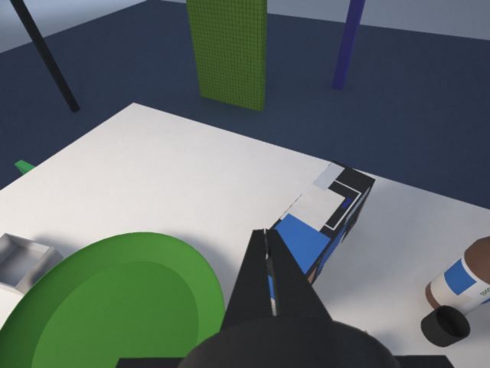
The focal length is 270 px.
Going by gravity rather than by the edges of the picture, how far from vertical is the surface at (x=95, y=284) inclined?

Approximately 90°

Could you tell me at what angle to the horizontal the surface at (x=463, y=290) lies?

Approximately 90°

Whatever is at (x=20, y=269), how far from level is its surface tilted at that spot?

Approximately 0°

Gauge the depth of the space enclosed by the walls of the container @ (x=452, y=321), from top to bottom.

Approximately 2.9 cm

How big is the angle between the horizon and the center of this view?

Approximately 47°

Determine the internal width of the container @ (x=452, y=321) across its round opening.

Approximately 3.1 cm

